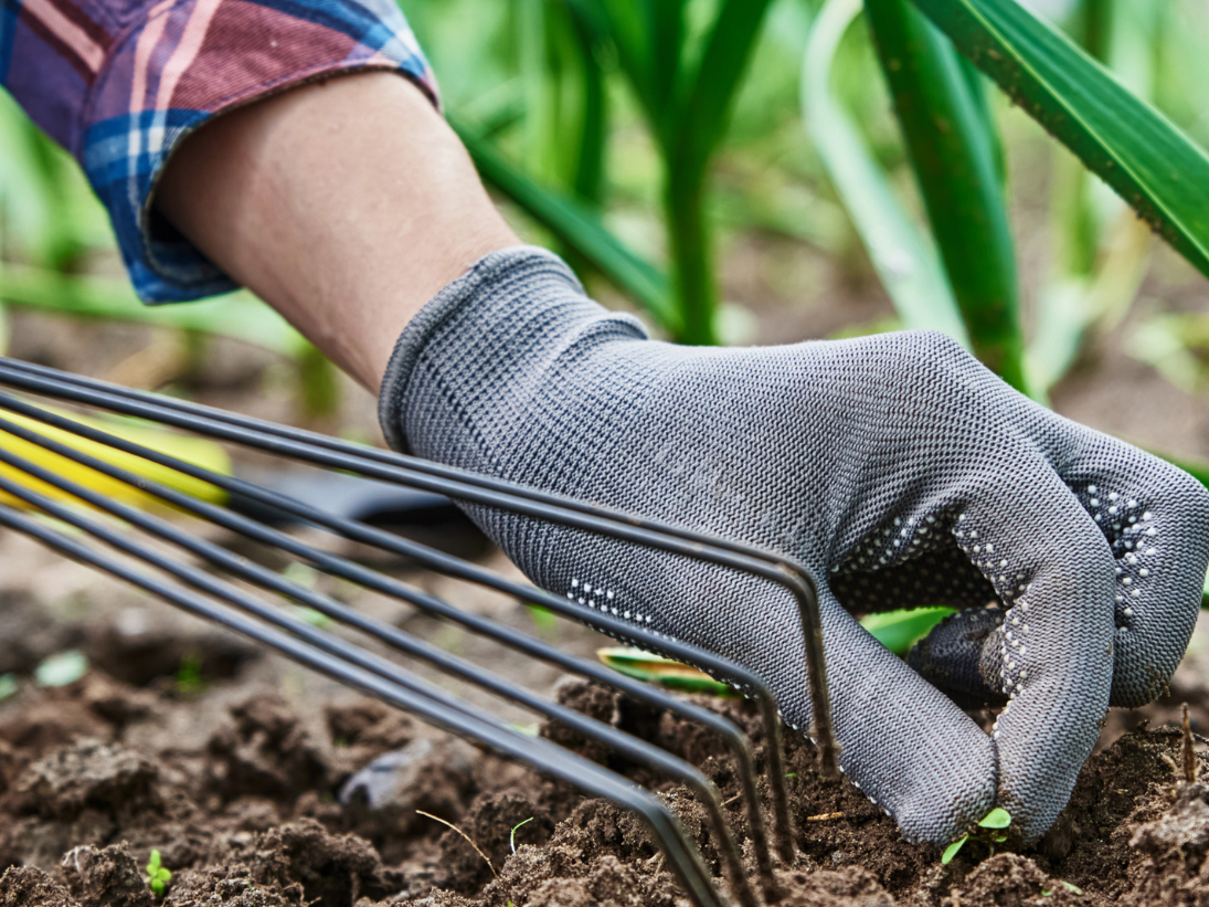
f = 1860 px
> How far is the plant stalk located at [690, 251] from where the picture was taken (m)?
0.642 metres
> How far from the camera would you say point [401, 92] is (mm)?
446 millimetres
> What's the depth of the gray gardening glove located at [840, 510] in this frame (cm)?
39.6 centimetres
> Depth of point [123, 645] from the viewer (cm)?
65.2 centimetres
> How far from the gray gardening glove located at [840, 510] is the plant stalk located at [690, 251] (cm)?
26.6 centimetres
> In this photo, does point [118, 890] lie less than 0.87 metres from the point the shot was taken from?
Yes
